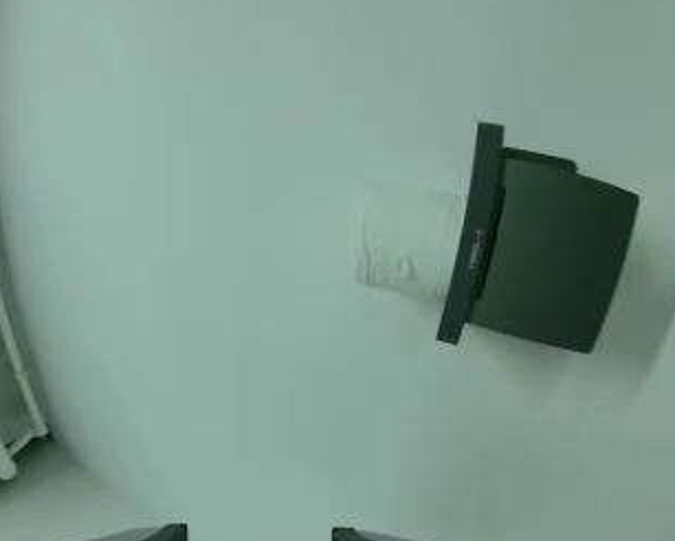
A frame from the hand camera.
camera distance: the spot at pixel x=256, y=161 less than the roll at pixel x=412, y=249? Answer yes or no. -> no
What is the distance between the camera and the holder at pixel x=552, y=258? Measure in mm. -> roughly 243 mm
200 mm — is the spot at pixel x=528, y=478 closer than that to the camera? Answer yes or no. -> no
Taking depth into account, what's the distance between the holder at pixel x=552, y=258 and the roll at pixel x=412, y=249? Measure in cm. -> roughly 10.8 cm
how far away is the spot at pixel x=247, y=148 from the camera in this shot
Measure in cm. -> roughly 43.2 cm
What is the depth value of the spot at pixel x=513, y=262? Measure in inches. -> roughly 10.0 in
